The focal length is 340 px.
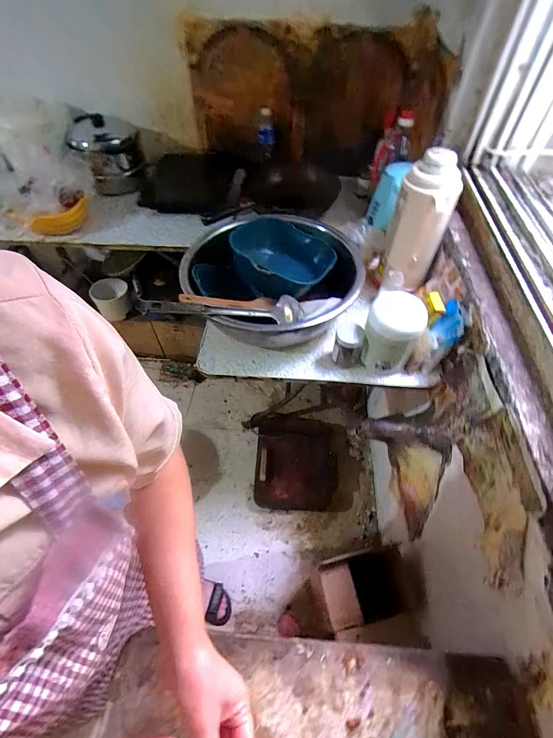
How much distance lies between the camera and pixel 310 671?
46.2 centimetres

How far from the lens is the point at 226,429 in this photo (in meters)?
1.530

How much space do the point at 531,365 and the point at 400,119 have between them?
33.64 inches

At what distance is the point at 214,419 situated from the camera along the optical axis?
5.271 feet

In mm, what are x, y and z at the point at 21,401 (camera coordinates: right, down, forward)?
(-140, 18, 185)

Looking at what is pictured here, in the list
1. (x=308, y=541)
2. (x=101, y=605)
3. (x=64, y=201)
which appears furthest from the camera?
(x=308, y=541)

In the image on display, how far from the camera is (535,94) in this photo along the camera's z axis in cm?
75.9

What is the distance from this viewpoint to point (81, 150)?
123.7 centimetres

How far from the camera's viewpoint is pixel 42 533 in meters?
0.214

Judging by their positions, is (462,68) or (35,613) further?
(462,68)

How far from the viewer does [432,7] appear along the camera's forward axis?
2.603 ft

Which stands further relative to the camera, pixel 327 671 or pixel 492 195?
pixel 492 195

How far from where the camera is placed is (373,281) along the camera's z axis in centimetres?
92.8

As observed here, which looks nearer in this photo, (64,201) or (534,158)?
(534,158)

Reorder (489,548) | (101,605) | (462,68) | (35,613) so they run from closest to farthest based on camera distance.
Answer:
(35,613) → (101,605) → (489,548) → (462,68)

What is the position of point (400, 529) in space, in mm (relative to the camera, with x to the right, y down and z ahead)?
(449, 578, 1220)

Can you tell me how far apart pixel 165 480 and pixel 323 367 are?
0.478 meters

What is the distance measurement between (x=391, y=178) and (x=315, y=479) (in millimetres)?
1003

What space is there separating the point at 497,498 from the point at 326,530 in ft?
2.727

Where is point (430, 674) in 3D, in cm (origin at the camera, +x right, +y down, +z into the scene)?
(20.9, 41.4, 45.7)

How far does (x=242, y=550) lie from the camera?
4.003ft

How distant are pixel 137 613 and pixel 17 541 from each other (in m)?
0.395

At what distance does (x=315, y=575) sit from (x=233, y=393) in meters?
0.841
